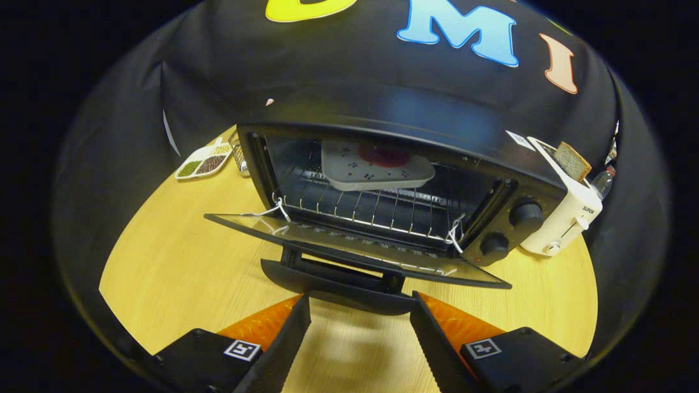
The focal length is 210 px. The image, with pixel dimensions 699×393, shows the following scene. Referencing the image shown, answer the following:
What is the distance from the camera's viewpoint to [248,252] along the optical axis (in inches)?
9.91

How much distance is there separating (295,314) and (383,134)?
0.481ft

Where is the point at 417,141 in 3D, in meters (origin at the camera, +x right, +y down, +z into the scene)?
(0.044, -0.043, 0.128)

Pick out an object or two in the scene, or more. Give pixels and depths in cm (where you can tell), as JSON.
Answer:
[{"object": "white toaster", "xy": [560, 216]}, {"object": "door", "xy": [358, 247]}, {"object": "black toaster oven", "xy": [396, 170]}, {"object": "pale wooden bench", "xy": [190, 262], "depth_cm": 22.3}]

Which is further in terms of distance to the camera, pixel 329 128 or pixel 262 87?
pixel 262 87

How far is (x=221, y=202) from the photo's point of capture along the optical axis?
0.339 meters

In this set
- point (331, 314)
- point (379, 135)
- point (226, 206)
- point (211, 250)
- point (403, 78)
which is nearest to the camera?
point (379, 135)

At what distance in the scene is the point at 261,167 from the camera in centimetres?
19.9

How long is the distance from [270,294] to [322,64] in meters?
0.628

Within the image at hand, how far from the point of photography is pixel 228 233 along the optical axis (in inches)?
10.97

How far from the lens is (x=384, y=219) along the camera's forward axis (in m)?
0.253

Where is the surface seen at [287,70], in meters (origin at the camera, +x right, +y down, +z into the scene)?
(-0.194, -0.441, 0.489)

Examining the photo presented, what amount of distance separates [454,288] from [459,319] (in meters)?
0.146

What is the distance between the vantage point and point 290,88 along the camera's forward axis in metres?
0.534

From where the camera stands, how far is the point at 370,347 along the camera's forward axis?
14.8cm

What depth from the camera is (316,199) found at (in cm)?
27.2

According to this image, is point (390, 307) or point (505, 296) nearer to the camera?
point (390, 307)

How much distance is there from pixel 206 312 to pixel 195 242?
0.142m
